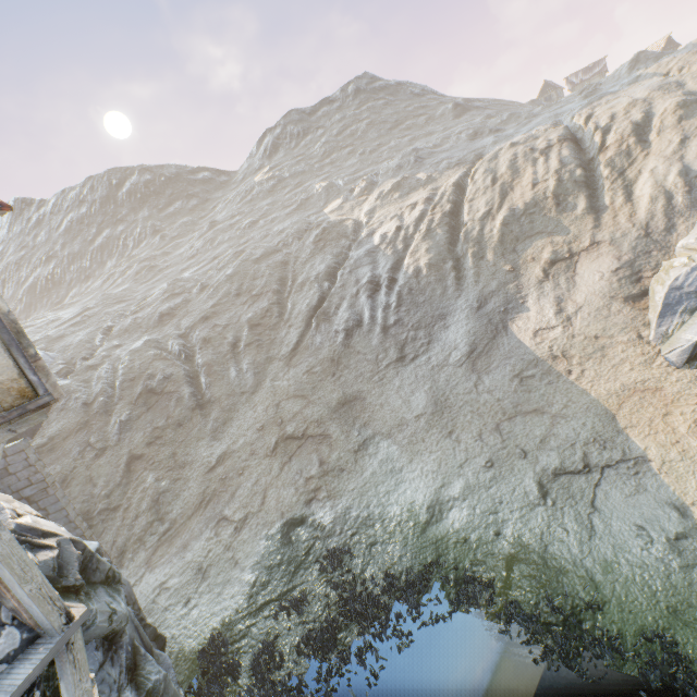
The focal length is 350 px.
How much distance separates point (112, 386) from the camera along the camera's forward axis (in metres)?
27.6

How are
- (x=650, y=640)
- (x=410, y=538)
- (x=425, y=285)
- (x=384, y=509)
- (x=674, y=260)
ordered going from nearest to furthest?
(x=650, y=640)
(x=410, y=538)
(x=384, y=509)
(x=674, y=260)
(x=425, y=285)

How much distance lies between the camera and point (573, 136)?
28781mm

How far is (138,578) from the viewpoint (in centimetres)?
1581

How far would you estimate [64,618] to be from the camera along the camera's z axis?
16.9 ft

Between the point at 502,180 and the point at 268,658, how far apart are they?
33.4 meters

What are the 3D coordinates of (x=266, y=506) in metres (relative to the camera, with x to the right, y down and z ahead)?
(-3.80, 7.32, 16.09)

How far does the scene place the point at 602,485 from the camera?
10930mm

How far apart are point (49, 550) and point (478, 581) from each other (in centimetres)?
1093

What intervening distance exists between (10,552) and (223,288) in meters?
35.5

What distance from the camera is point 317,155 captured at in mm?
77688

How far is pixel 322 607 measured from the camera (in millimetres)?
11398

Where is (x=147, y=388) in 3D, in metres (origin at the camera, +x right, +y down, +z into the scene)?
(-15.12, 2.99, 26.22)

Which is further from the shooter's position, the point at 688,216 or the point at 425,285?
the point at 425,285

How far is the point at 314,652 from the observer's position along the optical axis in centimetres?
1029

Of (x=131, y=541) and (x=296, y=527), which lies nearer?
(x=296, y=527)

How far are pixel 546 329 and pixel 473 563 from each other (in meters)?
12.1

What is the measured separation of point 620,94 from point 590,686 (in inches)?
1677

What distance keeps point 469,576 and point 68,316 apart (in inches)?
2349

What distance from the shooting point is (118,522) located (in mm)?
18750

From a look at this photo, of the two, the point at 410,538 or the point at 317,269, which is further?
the point at 317,269

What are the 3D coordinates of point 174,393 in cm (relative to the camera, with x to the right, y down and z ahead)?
(-1261, 328, 2530)

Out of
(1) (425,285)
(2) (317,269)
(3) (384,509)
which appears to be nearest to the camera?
(3) (384,509)
